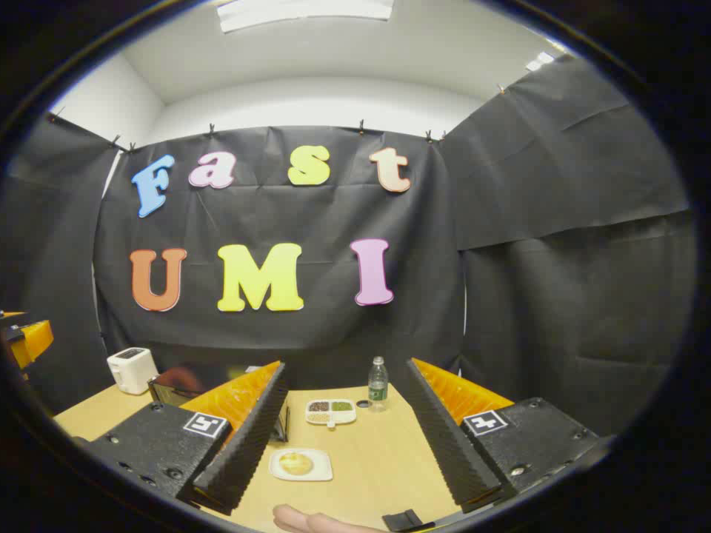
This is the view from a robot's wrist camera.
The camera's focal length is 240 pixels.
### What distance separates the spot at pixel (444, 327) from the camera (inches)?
39.3

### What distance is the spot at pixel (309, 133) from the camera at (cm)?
102.5

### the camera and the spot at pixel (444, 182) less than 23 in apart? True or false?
False

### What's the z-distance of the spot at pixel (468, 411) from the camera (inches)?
3.1

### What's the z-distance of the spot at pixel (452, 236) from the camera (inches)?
42.1

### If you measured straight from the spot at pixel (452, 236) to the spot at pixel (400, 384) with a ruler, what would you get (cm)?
81.7

